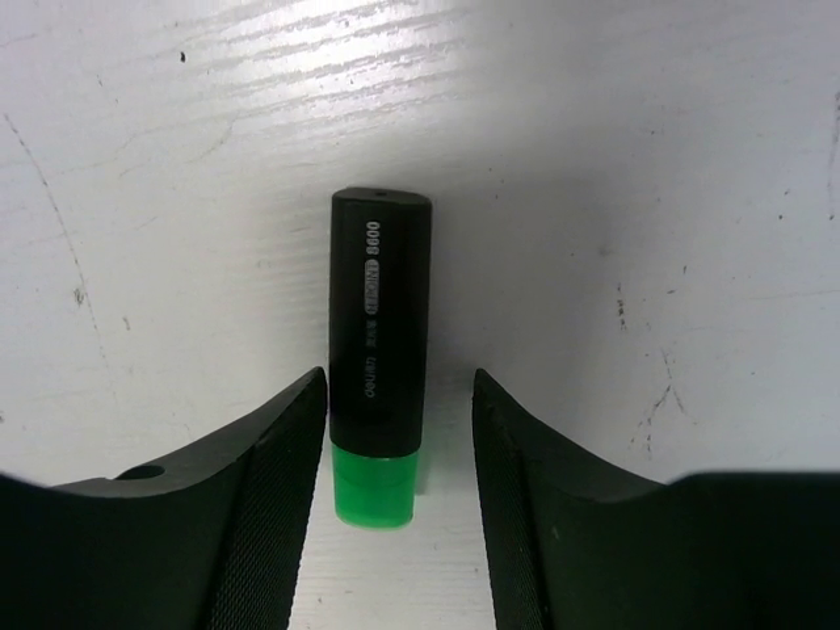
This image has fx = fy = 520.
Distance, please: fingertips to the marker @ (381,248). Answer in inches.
2 in
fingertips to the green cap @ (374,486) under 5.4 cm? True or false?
True
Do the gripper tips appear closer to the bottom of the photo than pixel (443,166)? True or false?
True
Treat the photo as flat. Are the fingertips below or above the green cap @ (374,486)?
Above
